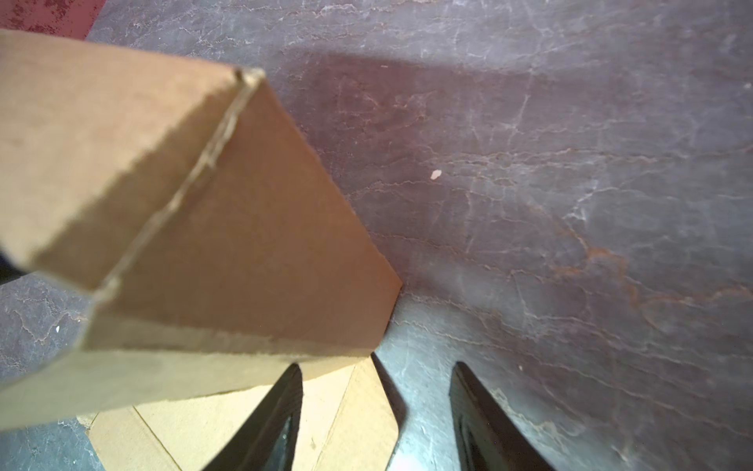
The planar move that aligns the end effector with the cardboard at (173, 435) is 147 mm to the left and 132 mm down.
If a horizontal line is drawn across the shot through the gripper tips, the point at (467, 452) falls below it.
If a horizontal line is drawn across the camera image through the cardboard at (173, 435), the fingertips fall above it.
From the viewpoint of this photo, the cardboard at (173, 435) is 199 mm away.
